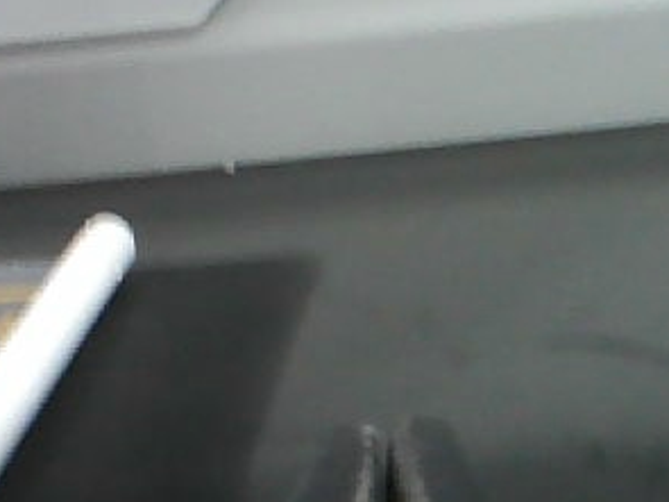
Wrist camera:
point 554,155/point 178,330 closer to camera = Point 178,330
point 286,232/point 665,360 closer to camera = Point 665,360
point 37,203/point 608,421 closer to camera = Point 608,421
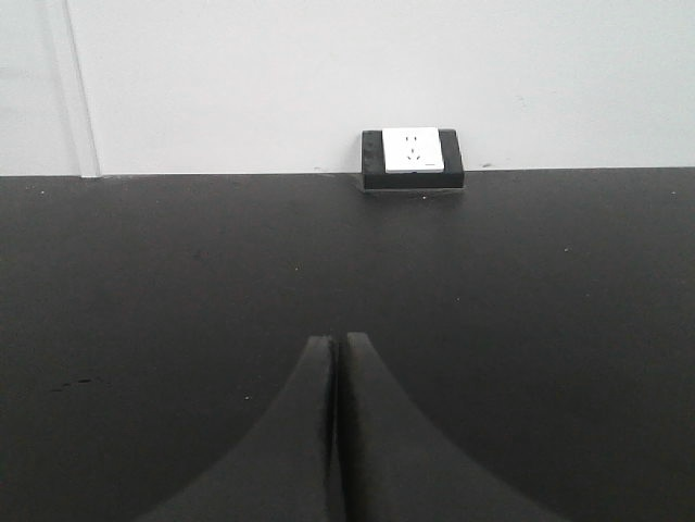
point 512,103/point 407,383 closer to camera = Point 407,383
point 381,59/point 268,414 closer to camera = Point 268,414
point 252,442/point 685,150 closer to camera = Point 252,442
